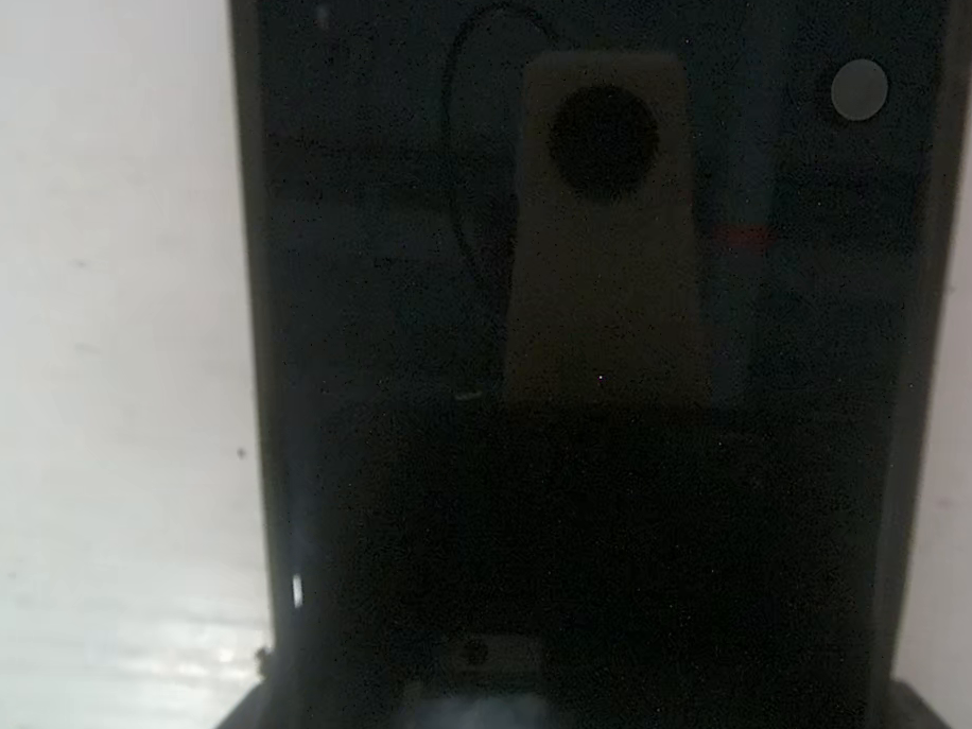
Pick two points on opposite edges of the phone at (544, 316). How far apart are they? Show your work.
Actual size ≈ 7.6 cm
Edge pixels: (253, 316), (936, 316)
Size in pixels = 936 - 253 = 683 px
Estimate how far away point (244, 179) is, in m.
0.078
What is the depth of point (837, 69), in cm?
7.5
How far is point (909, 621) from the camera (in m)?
0.095
